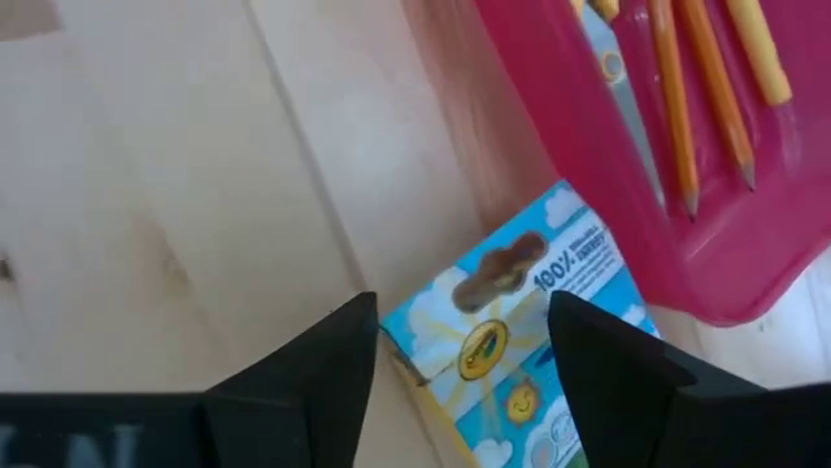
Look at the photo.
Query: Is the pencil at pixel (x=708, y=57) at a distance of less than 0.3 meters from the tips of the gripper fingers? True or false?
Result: true
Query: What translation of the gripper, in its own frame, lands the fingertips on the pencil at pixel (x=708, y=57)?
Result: right: 0.109 meters; up: 0.064 meters; forward: 0.088 meters
